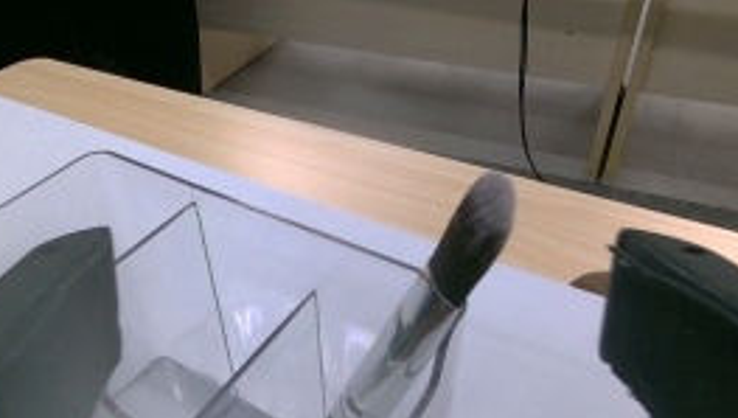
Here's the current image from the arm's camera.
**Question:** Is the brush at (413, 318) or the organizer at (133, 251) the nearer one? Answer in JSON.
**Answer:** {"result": "brush"}

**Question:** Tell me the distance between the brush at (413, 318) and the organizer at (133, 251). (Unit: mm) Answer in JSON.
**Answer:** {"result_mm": 78}

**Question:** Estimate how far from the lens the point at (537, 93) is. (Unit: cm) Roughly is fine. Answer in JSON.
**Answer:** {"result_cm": 165}

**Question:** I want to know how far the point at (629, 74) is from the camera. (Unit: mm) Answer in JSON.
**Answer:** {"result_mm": 1321}

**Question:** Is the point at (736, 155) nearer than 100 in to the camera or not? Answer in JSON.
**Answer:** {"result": true}

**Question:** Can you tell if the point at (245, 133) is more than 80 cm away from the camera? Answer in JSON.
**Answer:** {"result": false}

